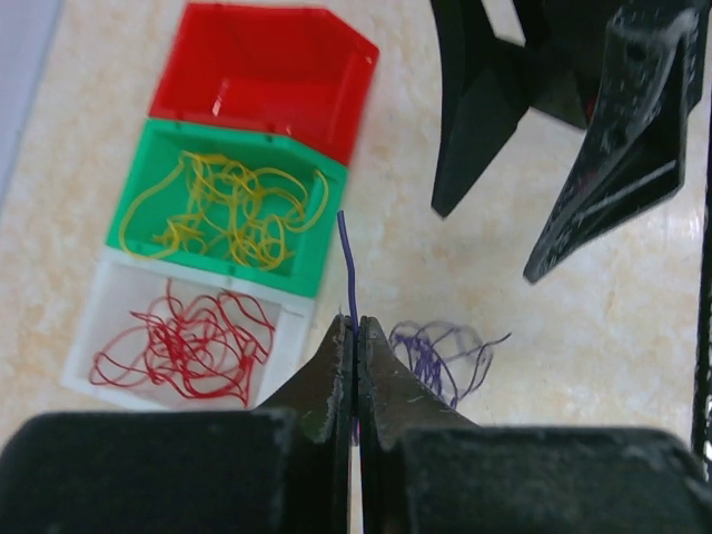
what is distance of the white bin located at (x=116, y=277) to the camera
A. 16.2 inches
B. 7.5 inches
A
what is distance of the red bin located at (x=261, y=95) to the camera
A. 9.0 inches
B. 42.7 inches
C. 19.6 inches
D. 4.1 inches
C
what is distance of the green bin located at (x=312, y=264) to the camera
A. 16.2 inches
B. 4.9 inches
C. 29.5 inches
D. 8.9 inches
A
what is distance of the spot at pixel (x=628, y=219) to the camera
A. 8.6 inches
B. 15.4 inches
A
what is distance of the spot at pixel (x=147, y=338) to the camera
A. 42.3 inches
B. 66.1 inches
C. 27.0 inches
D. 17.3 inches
D
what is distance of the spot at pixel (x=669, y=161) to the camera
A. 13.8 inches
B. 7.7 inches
B
